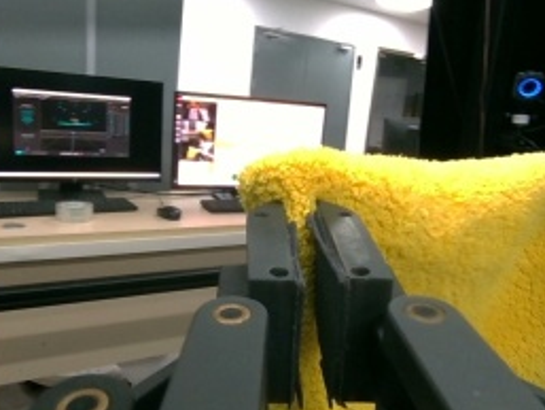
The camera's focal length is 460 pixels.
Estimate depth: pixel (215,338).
The depth of pixel (215,338) is 0.06 m.
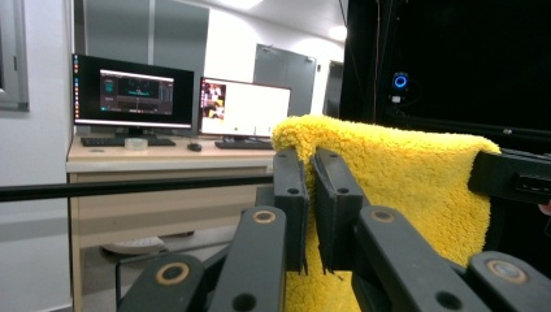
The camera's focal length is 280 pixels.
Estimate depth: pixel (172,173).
The depth of pixel (172,173) is 1.32 m.
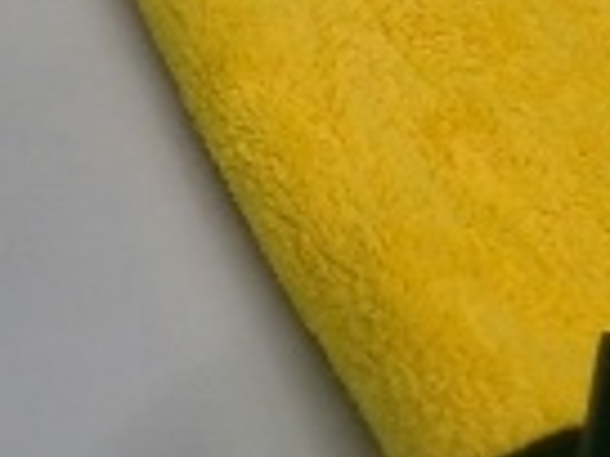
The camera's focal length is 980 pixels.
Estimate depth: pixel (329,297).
The depth of pixel (329,297) is 0.17 m.
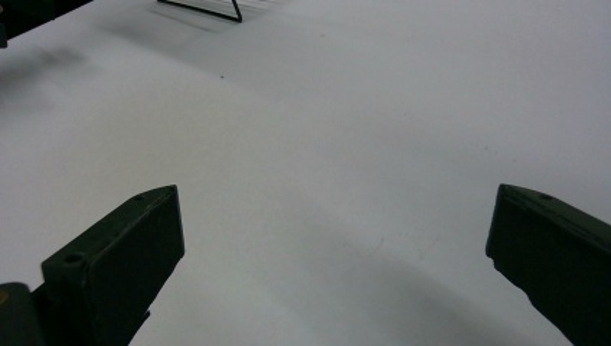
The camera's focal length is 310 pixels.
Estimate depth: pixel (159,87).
The depth of pixel (159,87) is 0.29 m.
